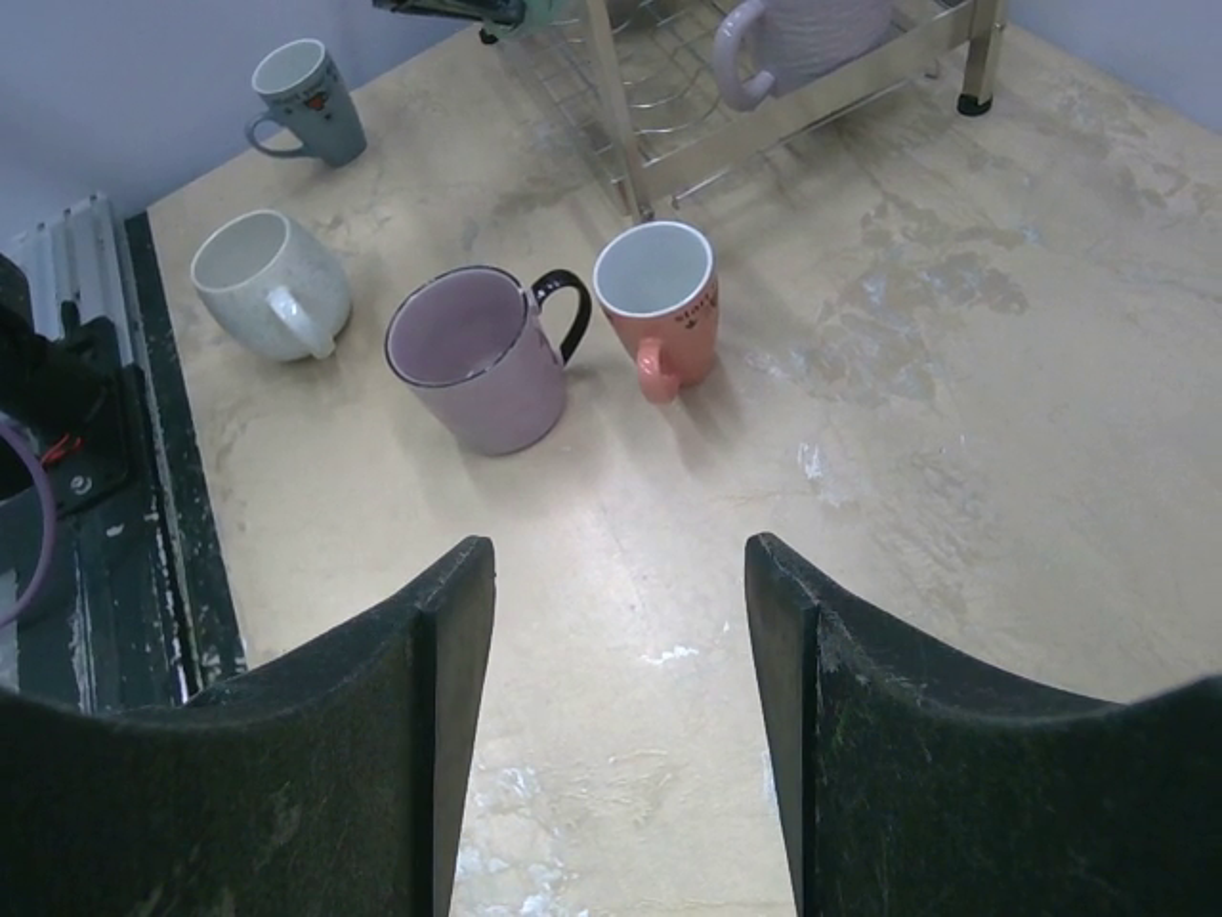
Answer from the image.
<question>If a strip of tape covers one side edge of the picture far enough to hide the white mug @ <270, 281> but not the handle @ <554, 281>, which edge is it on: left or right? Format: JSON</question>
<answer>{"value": "left"}</answer>
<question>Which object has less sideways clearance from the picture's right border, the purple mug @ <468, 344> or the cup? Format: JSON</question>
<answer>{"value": "the cup"}</answer>
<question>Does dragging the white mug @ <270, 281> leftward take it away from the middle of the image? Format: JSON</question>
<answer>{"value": "yes"}</answer>
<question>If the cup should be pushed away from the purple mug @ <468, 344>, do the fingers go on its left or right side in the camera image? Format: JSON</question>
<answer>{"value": "left"}</answer>
